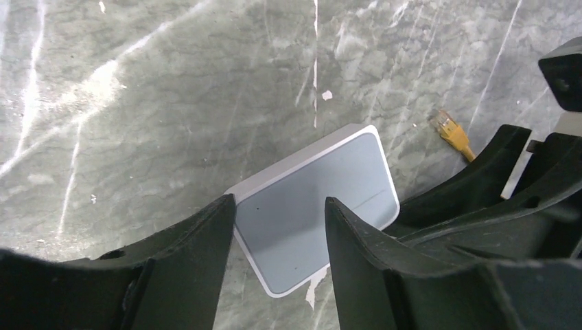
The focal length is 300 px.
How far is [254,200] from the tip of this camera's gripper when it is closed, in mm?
15

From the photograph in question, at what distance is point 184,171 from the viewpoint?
162 mm

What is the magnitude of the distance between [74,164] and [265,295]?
13.6 centimetres

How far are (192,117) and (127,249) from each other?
3.66 inches

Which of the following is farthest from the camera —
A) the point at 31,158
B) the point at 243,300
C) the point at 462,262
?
the point at 243,300

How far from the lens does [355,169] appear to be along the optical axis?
0.588 ft

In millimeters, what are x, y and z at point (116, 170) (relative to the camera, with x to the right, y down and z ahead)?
(-88, 2, 148)

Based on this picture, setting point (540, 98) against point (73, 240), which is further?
point (540, 98)

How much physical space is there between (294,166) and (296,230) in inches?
1.46

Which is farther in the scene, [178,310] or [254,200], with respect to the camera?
[254,200]

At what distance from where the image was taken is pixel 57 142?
136 millimetres

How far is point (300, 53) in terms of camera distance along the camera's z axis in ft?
0.578

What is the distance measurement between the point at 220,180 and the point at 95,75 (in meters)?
0.079

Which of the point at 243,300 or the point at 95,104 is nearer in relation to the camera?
the point at 95,104

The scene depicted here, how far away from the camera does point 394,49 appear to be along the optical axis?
0.664ft

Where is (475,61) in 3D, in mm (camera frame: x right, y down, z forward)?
(150, -85, 237)

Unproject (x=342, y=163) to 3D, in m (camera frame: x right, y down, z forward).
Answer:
(0.031, -0.002, 0.175)

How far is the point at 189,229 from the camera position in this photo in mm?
97

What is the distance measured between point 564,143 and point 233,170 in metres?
0.193

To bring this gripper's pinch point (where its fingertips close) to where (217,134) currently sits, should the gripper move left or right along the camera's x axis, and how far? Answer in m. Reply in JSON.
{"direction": "left", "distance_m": 0.034}

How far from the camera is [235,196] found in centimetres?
15.6

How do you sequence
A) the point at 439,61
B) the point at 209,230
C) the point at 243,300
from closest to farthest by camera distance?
the point at 209,230
the point at 243,300
the point at 439,61

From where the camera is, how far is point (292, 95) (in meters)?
0.179

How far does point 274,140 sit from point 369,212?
7.6cm

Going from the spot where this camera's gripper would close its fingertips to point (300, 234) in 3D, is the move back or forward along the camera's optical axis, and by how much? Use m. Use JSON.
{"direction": "forward", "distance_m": 0.022}

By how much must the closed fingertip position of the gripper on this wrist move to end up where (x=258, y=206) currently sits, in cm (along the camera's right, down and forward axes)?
(-1.1, 0.4, 0.9)

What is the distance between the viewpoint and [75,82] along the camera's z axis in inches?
5.31
